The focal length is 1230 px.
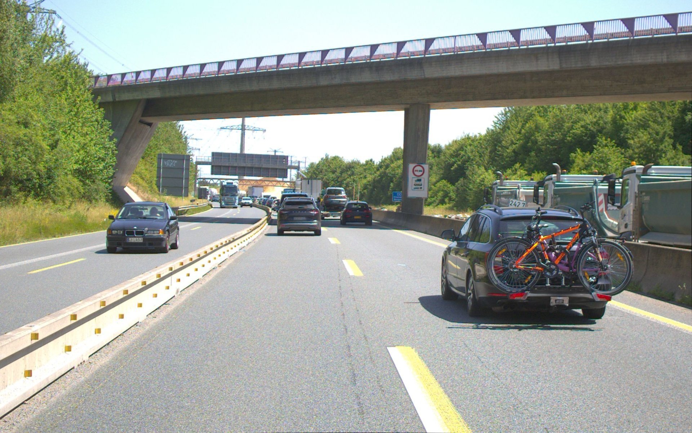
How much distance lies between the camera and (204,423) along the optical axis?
8.31 meters

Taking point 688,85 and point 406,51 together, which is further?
point 406,51

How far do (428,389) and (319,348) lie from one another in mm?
2840

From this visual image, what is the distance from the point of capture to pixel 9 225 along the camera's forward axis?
41.6 metres

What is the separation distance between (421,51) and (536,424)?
61.5 m

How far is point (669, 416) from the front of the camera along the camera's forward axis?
8849 millimetres

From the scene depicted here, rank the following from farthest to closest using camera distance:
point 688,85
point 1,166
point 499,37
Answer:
1. point 499,37
2. point 688,85
3. point 1,166

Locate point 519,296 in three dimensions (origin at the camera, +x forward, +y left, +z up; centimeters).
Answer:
(1447, -206, -98)

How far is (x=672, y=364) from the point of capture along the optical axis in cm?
1161

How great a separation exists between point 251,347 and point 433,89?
6127cm

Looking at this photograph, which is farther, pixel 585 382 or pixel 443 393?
pixel 585 382

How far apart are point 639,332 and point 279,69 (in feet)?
218

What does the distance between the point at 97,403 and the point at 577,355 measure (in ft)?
16.9

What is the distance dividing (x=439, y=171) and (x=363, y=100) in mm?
9360

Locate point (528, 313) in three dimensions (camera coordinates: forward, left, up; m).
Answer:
(14.60, -2.18, -1.19)

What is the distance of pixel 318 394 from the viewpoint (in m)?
9.57

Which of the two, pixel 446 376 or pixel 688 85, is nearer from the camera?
pixel 446 376

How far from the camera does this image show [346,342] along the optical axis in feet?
43.1

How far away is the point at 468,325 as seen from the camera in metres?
14.9

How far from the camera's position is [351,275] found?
950 inches

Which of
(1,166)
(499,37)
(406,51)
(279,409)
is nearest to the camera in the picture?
(279,409)

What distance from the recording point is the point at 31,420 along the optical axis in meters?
8.32

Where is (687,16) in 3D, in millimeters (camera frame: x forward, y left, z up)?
(54278, -15113, 8537)
